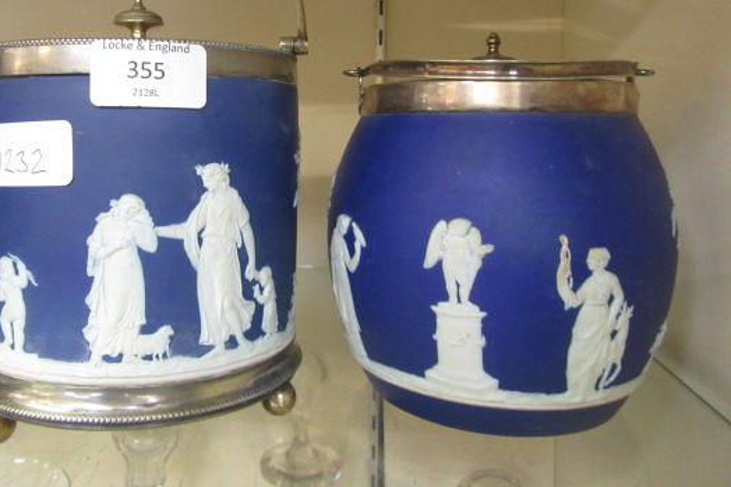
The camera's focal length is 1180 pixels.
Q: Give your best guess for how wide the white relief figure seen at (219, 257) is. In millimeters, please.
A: 38 millimeters or so.
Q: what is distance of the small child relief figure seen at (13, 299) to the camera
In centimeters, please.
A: Close to 45.2 centimeters.
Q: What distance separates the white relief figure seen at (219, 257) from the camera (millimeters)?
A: Somewhere near 451 millimeters.
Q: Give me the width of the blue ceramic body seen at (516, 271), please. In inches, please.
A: About 5.2 inches, judging by the image.
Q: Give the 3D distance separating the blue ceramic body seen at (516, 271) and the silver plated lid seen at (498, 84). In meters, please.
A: 0.072 meters
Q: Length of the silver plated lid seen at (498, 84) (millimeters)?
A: Roughly 118 millimeters at its longest.
